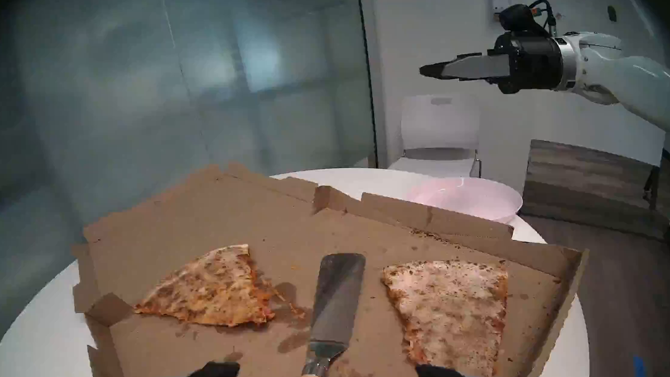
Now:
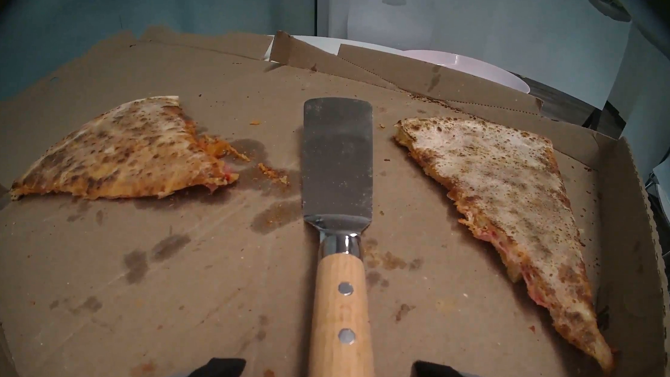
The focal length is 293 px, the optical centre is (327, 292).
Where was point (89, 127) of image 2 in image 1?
[189, 269]
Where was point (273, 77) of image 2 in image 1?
[315, 221]
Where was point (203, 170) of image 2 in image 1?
[253, 312]
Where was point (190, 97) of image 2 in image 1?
[257, 242]
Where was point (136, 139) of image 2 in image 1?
[219, 282]
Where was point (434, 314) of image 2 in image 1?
out of view
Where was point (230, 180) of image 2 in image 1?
[269, 318]
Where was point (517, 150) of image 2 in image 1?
[471, 283]
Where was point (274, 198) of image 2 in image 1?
[294, 329]
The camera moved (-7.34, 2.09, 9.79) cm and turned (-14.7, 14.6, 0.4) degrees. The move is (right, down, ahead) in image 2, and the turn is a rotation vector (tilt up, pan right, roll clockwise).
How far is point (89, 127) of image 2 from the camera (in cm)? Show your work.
Same point in image 1: (189, 269)
Lens distortion: too large to triangulate
Depth by eye: about 20.7 cm
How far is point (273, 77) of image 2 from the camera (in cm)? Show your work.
Same point in image 1: (315, 221)
Lens distortion: too large to triangulate
Depth by eye: about 32.1 cm
